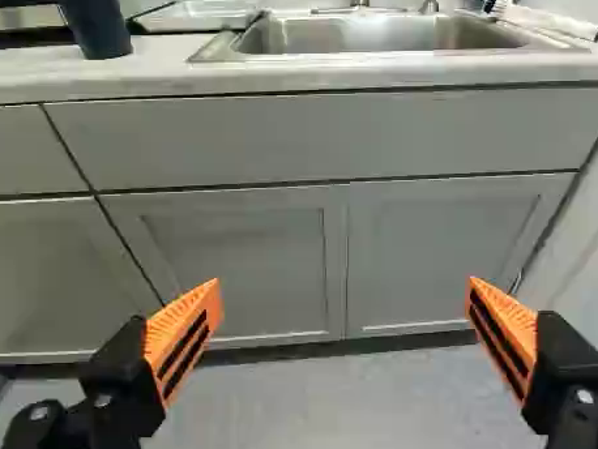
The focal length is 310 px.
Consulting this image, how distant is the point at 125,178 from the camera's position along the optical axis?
0.576m

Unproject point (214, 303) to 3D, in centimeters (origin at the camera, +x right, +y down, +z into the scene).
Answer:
(-4.6, 4.4, 18.3)

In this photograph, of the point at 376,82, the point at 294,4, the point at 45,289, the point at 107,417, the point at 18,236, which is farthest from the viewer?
the point at 294,4

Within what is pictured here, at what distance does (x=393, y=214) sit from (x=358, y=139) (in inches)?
7.11

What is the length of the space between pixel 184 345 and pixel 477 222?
0.643m

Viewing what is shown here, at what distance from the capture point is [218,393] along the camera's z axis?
91.5cm

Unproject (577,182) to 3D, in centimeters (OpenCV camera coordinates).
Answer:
(58.0, -8.8, 57.0)

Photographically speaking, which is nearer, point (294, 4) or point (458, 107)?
point (458, 107)

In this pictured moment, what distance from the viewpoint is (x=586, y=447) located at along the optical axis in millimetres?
79

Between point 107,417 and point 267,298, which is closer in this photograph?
point 107,417

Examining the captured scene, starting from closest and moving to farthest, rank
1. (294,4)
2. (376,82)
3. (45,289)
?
(376,82) → (45,289) → (294,4)

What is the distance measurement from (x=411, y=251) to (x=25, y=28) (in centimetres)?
86.4

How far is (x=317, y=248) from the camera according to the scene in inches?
26.61

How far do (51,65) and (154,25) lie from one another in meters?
0.230

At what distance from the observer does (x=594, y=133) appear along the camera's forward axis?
48.9 centimetres

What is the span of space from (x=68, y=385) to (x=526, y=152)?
4.279 ft

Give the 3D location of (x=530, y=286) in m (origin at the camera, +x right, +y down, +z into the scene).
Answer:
(0.604, 0.164, 0.739)

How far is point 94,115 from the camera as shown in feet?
1.677

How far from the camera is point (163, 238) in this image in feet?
2.141

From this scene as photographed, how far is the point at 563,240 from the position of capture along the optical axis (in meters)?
0.618

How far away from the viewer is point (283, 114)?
49.4 cm

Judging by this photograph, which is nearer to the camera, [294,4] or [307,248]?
[307,248]

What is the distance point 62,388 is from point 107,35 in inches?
37.86
